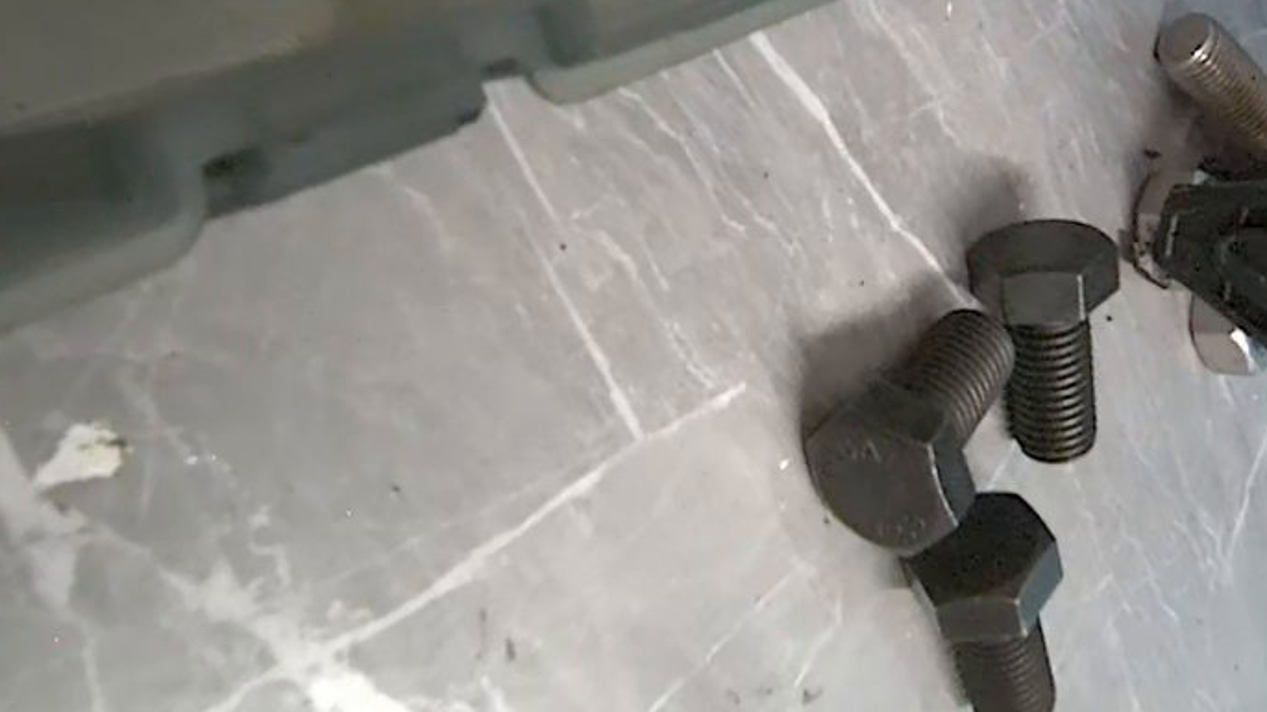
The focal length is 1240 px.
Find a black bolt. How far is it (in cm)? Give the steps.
Pixel: (1042, 269)
Endpoints: (1043, 220), (1043, 461)
Size in the image = 461 - 220 = 241 px
Real size ~ 4.3 cm
Depth = focal length * real size / size in the image = 1240 * 4.3 / 241 = 22.1 cm
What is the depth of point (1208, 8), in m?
0.304
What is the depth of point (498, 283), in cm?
16.1
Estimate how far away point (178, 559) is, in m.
0.133
